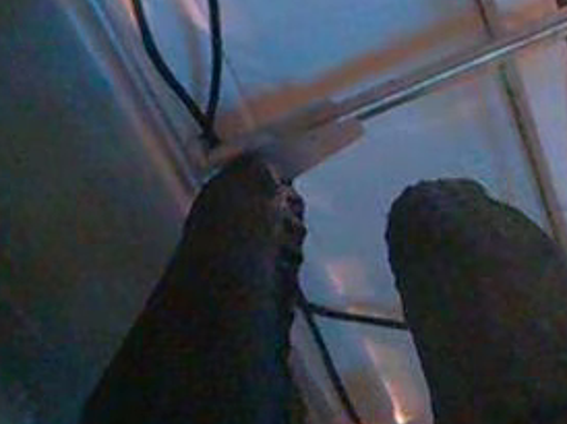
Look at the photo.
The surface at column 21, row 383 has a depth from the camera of 48.0 centimetres.
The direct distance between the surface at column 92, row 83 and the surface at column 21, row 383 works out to 18.5 centimetres.
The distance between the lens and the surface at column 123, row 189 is 44.1 centimetres.
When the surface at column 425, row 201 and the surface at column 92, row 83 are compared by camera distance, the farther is the surface at column 92, row 83.
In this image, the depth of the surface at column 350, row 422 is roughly 59.7 centimetres.
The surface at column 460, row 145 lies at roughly 51.1 centimetres from the camera.
